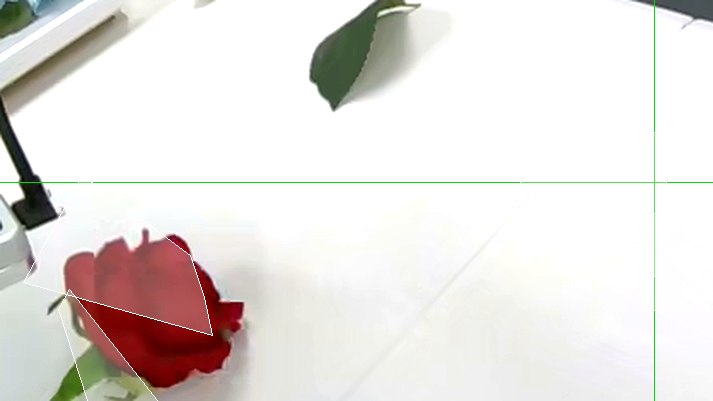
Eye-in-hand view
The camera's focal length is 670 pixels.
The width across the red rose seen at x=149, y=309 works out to 8.3 centimeters.
